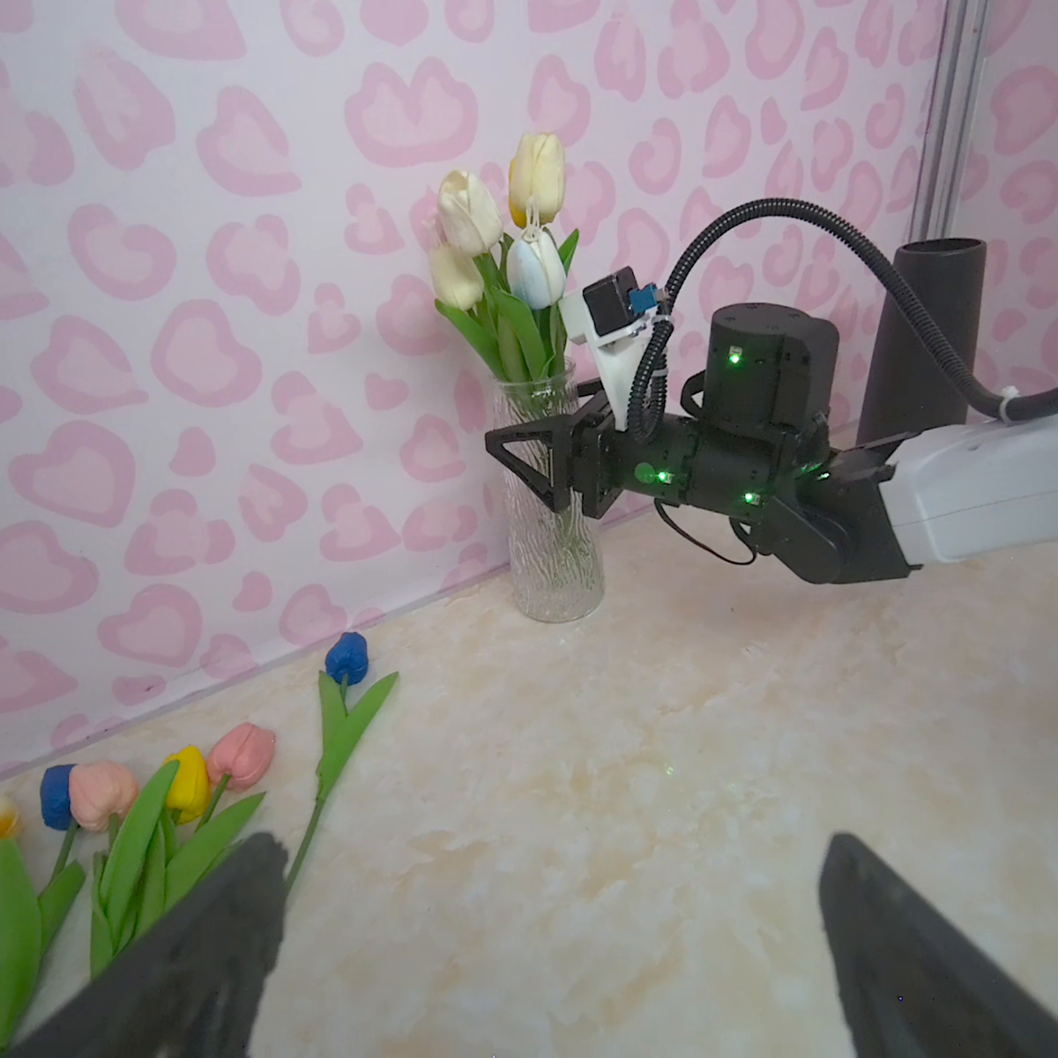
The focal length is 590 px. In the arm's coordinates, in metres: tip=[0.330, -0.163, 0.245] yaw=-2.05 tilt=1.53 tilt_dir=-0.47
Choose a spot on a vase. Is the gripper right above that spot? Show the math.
Vase: pixel (553, 553)
Where the gripper would land: below the picture
Gap right in the picture: about -0.008 m
Gap up in the picture: about 0.365 m
Picture right, in the arm's axes = (cos(yaw), sin(yaw)) = (cos(-2.05), sin(-2.05)) = (-0.461, -0.887)
Picture up, in the arm's axes = (-sin(yaw), cos(yaw)) = (0.887, -0.461)
Move = gap right * picture right + gap up * picture up = -0.008 * (-0.461, -0.887) + 0.365 * (0.887, -0.461) = (0.327, -0.161) m
Target = tip + move = (0.330, -0.163) + (0.327, -0.161) = (0.657, -0.324) m
Distance to move = sqrt(0.327^2 + (-0.161)^2) = 0.364 m
Lined up (within 0.02 m)? 0.364 >= 0.02, so no
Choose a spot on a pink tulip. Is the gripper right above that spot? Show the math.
Pink tulip: pixel (242, 755)
Where the gripper would land: below the picture
Gap right in the picture: about -0.229 m
Gap up in the picture: about 0.229 m
Picture right, in the arm's axes = (cos(yaw), sin(yaw)) = (cos(-2.05), sin(-2.05)) = (-0.461, -0.887)
Picture up, in the arm's axes = (-sin(yaw), cos(yaw)) = (0.887, -0.461)
Move = gap right * picture right + gap up * picture up = -0.229 * (-0.461, -0.887) + 0.229 * (0.887, -0.461) = (0.309, 0.098) m
Target = tip + move = (0.330, -0.163) + (0.309, 0.098) = (0.639, -0.065) m
Distance to move = sqrt(0.309^2 + 0.098^2) = 0.324 m
Lined up (within 0.02 m)? 0.324 >= 0.02, so no
